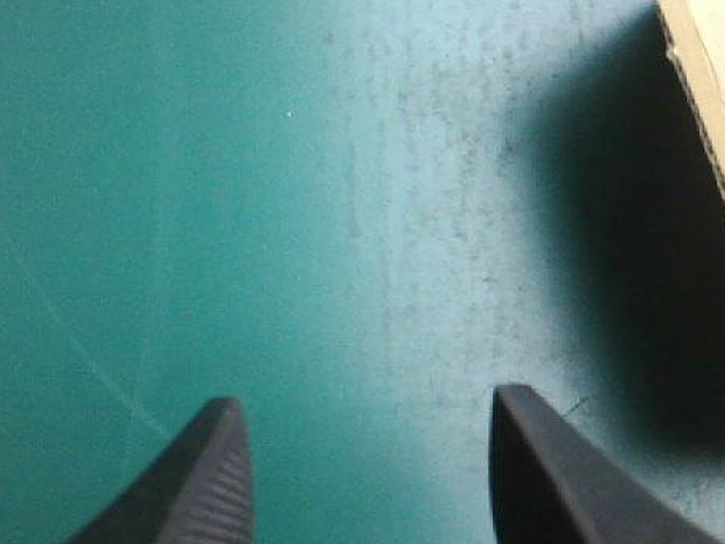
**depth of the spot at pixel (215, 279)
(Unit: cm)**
About 26.9 cm from the camera.

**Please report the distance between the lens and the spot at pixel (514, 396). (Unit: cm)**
The spot at pixel (514, 396) sits about 11.3 cm away.

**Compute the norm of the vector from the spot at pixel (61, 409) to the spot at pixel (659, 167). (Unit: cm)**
Somewhere around 21.9 cm.

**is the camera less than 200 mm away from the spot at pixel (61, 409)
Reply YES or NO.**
NO

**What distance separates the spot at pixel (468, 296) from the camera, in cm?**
Estimated at 26.7 cm.

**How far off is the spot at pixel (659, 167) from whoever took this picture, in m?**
I'd estimate 0.277 m.

